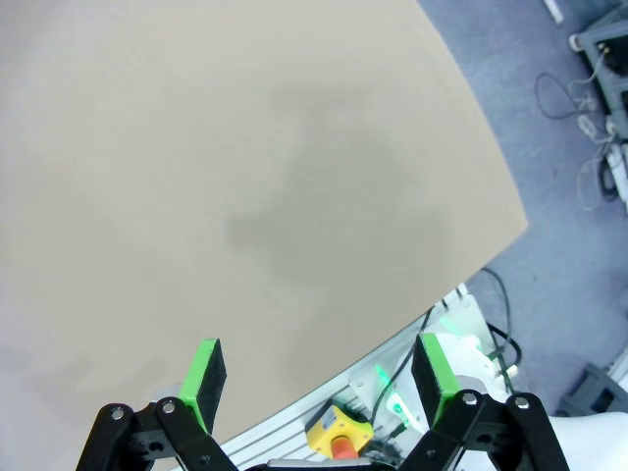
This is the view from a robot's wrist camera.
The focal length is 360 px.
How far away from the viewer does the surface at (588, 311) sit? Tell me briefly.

Estimated at 163.5cm.

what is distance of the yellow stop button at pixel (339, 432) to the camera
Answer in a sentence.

That's 48.1cm.

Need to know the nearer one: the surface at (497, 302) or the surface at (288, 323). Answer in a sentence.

That would be the surface at (288, 323).

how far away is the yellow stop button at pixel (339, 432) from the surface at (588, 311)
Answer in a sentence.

It's about 196.6cm.

